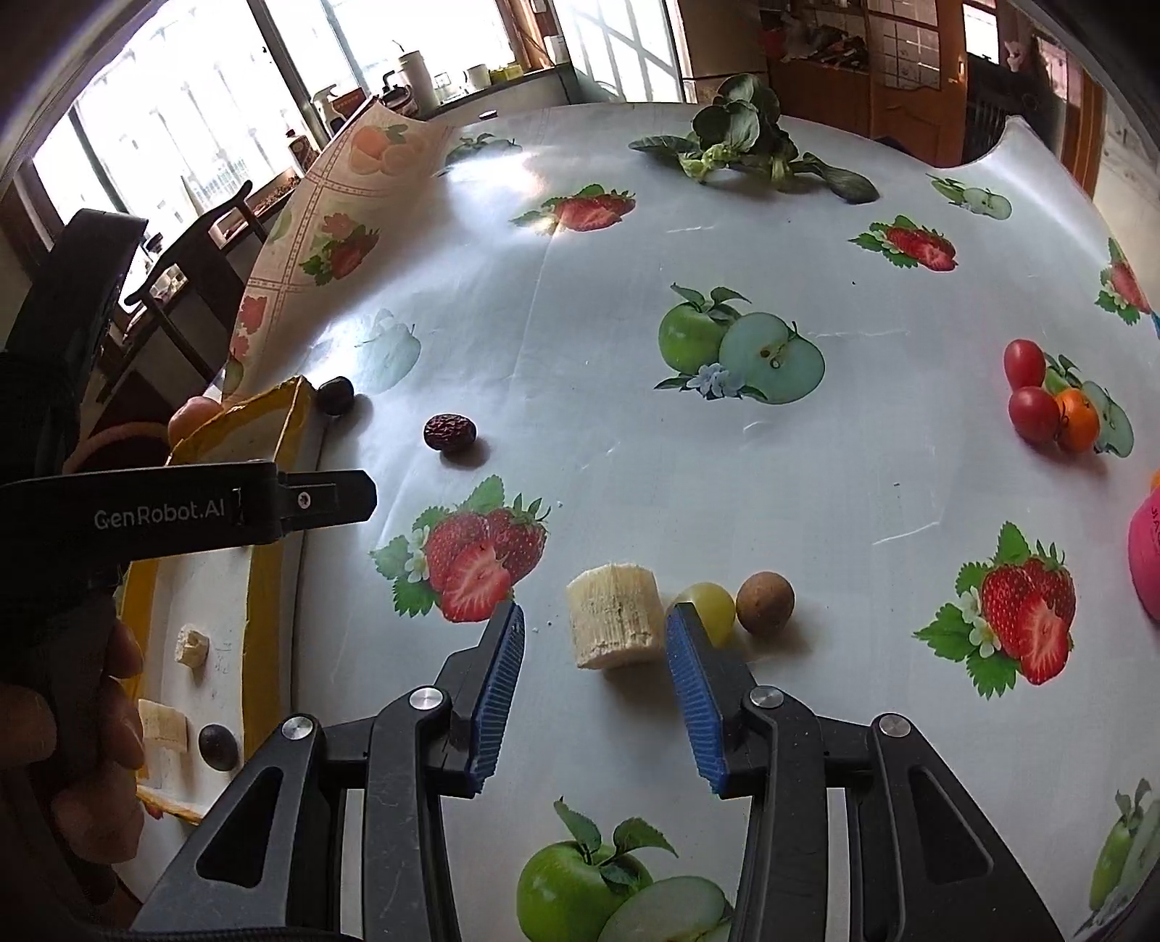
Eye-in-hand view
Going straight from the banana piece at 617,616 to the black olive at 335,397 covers 10 inches.
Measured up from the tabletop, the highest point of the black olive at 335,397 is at 1 inch.
